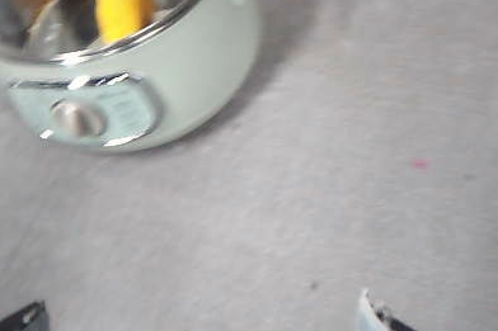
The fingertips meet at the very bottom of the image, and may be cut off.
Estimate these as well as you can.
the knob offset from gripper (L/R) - 4.0 inches to the left.
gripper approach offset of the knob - 12.5 inches.
